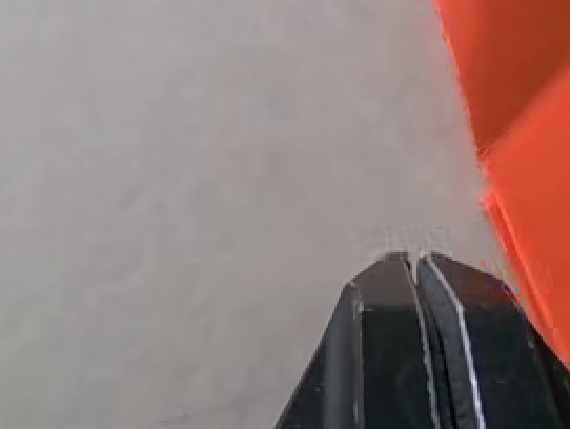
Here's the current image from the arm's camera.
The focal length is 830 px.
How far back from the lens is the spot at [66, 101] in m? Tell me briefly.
The spot at [66, 101] is at a depth of 0.120 meters.
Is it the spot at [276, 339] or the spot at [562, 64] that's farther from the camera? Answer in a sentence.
Given the spot at [276, 339] and the spot at [562, 64], the farther one from the lens is the spot at [562, 64].
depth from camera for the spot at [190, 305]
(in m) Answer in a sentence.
From the lens, the spot at [190, 305] is about 0.102 meters away.
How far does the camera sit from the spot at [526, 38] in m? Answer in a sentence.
From where the picture was taken, the spot at [526, 38] is about 0.132 meters away.
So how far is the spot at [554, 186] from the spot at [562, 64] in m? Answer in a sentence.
Measured point to point, the spot at [554, 186] and the spot at [562, 64] are 0.025 meters apart.
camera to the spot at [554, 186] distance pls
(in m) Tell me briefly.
The spot at [554, 186] sits 0.116 meters from the camera.
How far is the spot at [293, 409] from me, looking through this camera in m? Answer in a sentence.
The spot at [293, 409] has a depth from the camera of 0.072 meters.
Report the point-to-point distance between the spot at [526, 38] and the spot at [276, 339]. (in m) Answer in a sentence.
Taking depth into account, the spot at [526, 38] and the spot at [276, 339] are 0.067 meters apart.
